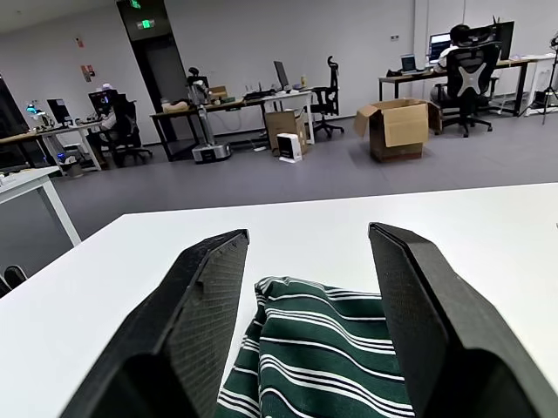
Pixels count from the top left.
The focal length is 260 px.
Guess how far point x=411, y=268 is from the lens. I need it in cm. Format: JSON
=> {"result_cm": 6.6}
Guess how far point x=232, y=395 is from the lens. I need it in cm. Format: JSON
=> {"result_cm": 19.2}
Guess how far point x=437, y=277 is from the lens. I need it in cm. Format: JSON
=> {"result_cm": 6.1}
